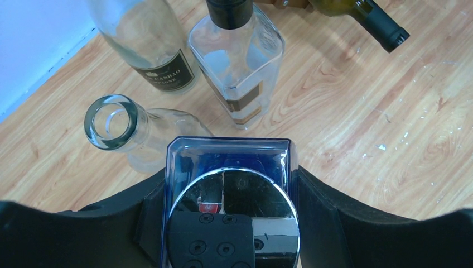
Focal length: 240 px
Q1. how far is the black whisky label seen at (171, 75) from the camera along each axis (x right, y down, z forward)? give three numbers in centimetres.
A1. -9.1, -8.0, 31.5

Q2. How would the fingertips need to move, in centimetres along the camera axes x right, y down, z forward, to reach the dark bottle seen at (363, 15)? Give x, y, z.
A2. 15.8, -17.3, 15.4

